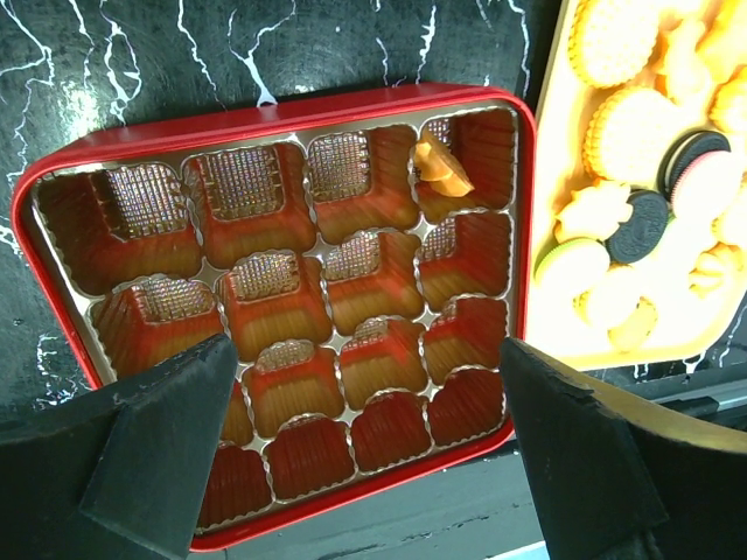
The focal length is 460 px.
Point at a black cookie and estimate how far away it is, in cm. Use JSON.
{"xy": [636, 238], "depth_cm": 27.7}
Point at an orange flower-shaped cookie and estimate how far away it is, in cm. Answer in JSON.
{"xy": [598, 209], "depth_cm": 24.9}
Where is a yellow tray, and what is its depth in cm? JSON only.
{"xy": [691, 323], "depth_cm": 35.0}
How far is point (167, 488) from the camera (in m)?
0.099
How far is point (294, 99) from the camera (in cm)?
19.7
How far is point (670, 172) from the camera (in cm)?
26.9
